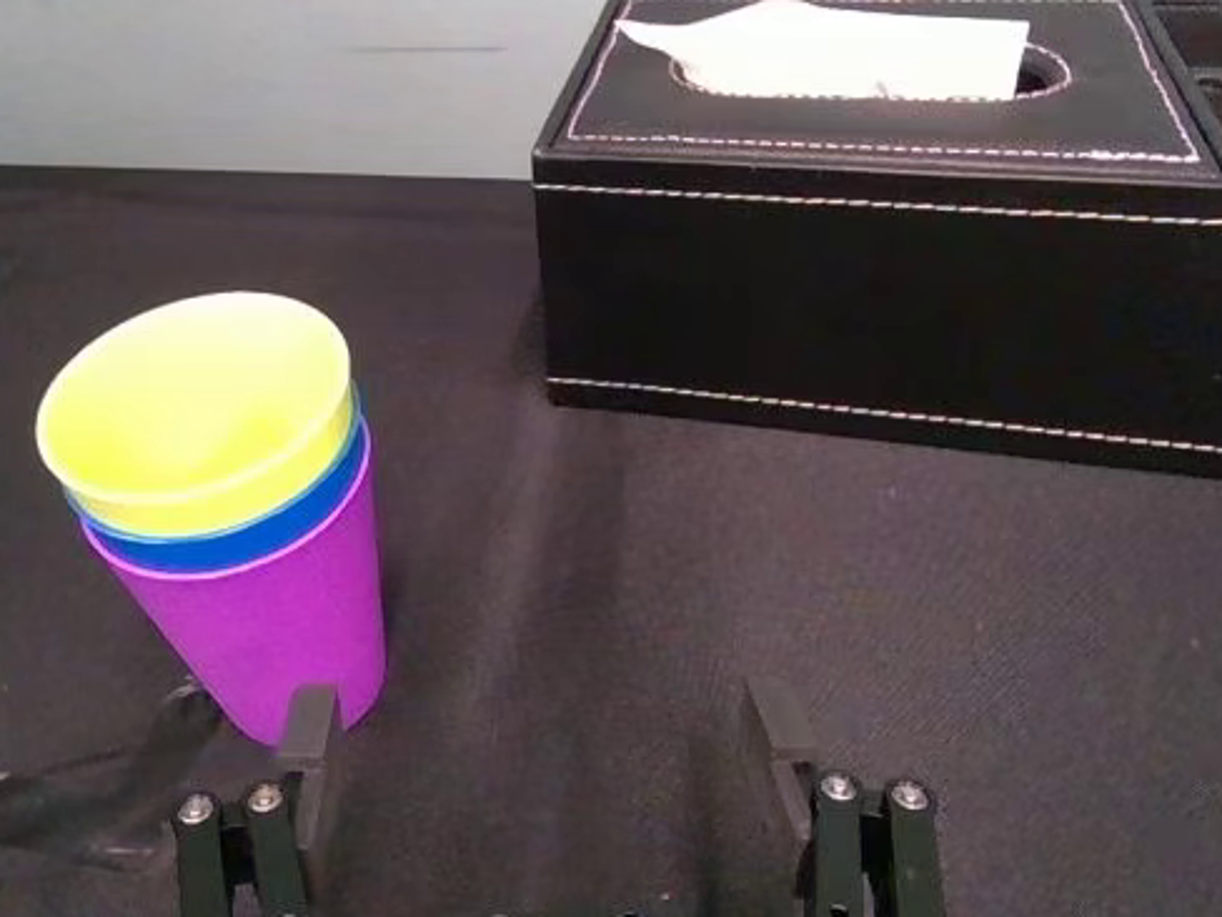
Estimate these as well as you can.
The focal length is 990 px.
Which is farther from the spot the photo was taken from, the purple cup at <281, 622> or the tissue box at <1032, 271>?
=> the tissue box
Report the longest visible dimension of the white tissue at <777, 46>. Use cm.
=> 10.7 centimetres
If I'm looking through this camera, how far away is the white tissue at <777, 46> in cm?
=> 29.8 centimetres
